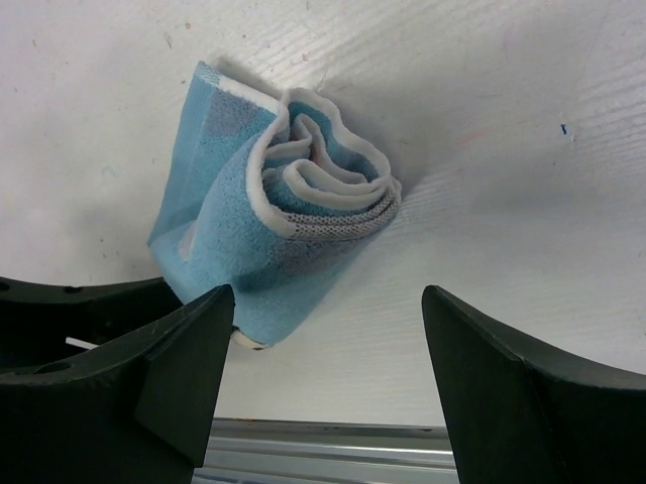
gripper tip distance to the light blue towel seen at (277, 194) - 44 millimeters
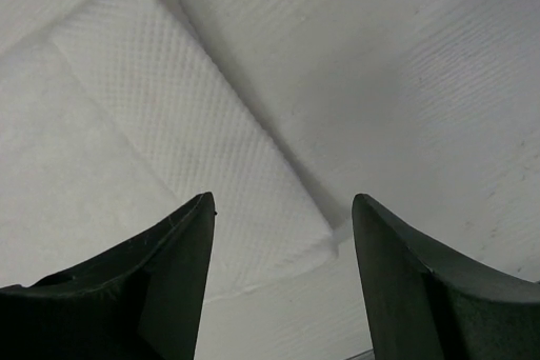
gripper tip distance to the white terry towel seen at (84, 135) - 172 millimeters
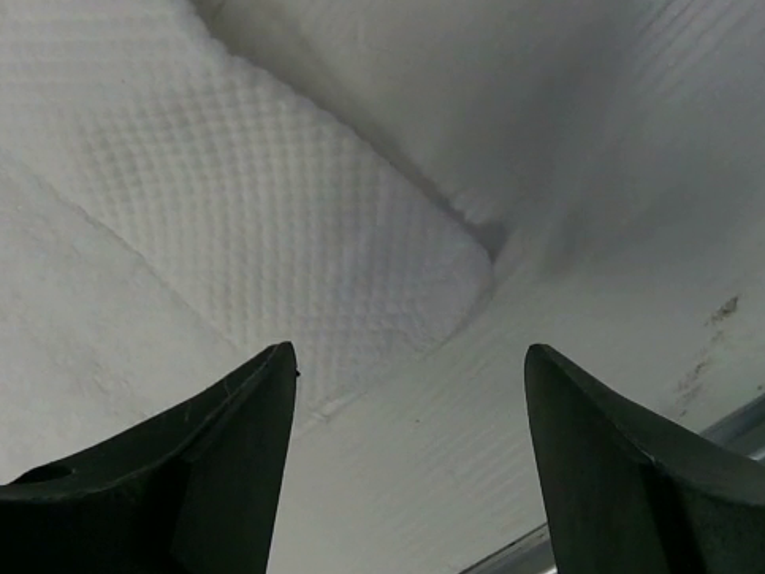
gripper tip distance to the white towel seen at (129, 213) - 88 millimeters
